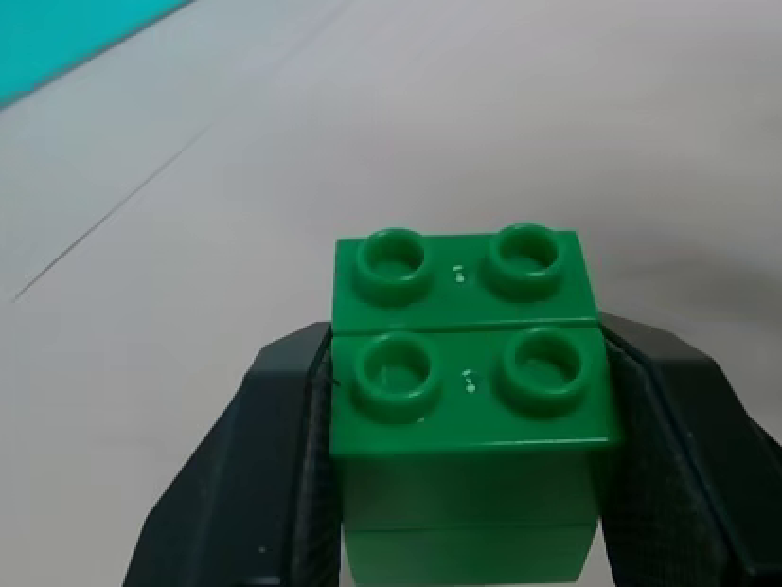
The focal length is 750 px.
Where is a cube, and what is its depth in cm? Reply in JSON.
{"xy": [466, 406], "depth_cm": 7.8}
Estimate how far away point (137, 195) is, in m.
0.279
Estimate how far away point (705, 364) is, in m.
0.074
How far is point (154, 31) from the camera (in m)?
0.396
